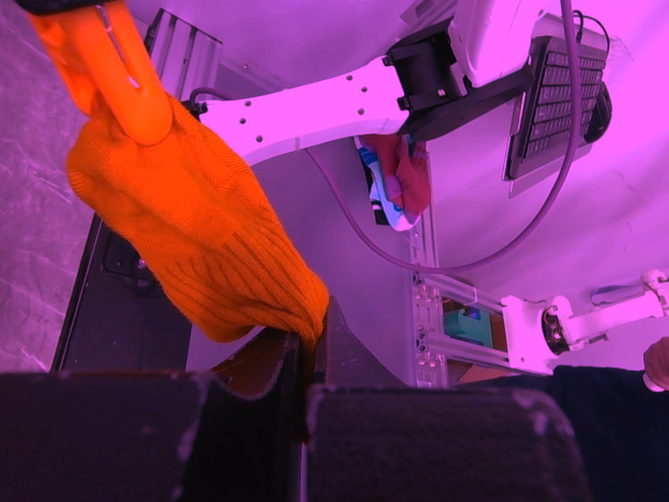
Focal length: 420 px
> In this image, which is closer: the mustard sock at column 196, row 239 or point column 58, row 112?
mustard sock at column 196, row 239
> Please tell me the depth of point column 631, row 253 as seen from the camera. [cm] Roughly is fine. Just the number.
151
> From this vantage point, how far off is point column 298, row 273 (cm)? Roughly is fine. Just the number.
12
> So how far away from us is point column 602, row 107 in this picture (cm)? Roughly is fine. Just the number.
68
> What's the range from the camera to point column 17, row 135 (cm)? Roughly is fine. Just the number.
42
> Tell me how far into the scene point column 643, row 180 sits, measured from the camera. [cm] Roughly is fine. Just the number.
113
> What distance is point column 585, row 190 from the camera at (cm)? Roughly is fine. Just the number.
117
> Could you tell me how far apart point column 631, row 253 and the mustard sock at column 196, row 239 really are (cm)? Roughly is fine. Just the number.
179
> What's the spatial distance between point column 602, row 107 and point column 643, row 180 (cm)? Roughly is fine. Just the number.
61
